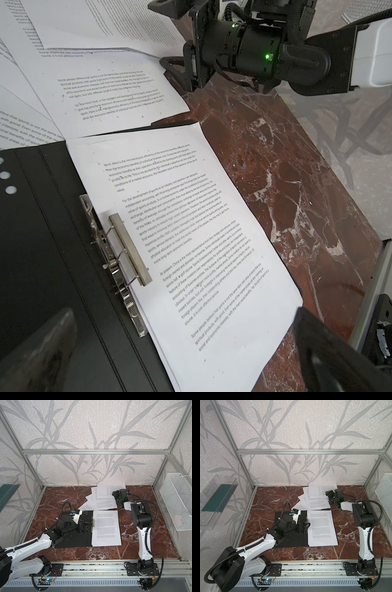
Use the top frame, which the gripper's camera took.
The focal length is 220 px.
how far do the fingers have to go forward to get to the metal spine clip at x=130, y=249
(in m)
0.098 m more.
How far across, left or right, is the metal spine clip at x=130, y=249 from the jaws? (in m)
From here, 0.048 m to the left.
